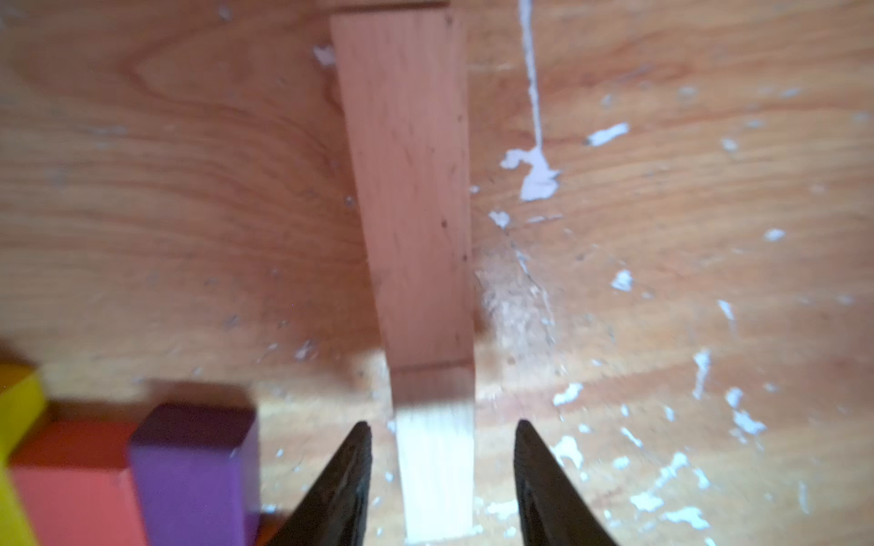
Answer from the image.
How far would the fingers have to move in a straight line to touch the red block seen at <80, 492> in mm? Reply in plain English.
Answer: That's about 107 mm.
How far would the fingers have to move in a straight line to touch the purple block seen at <192, 450> in mm? Reply in plain English.
Answer: That's about 73 mm.
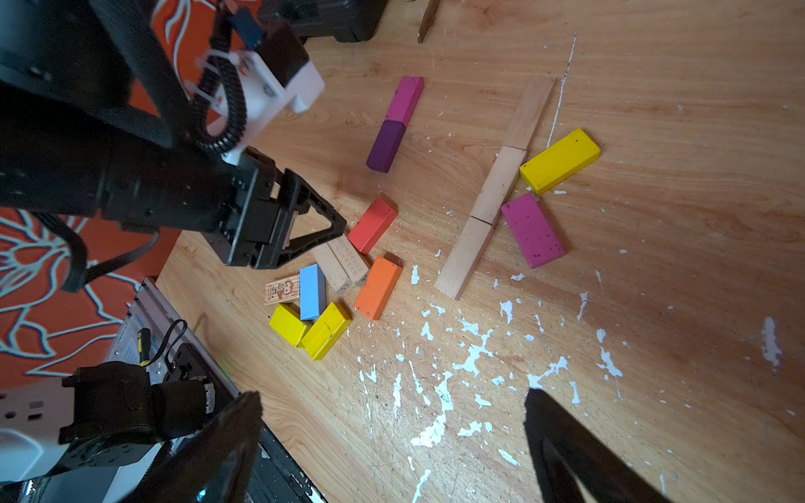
How far would the fingers have to move in a straight line to touch the red block seen at <378, 217> in mm? Reply in plain English.
Answer: That's about 247 mm.
How far would the fingers have to move in a straight line to touch the purple block seen at <535, 236> in mm? Reply in plain English.
Answer: That's about 209 mm.
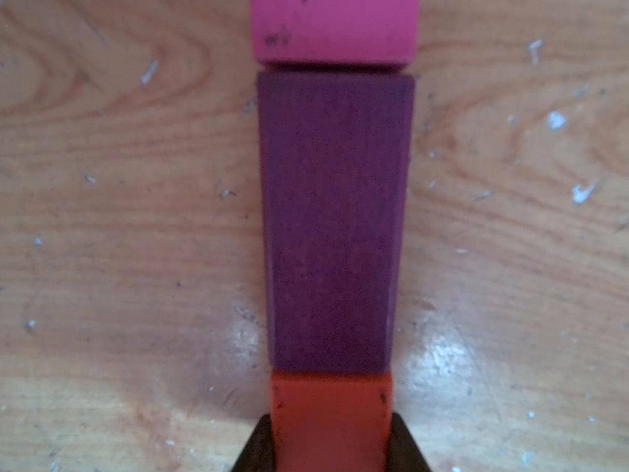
How far would the fingers have to move in a straight line to touch the orange block seen at <332, 411> in mm? Reply in plain English.
Answer: That's about 24 mm.
How far would the fingers have to move in a straight line to touch the magenta block seen at <326, 14> in mm? Reply in plain English.
Answer: That's about 96 mm.
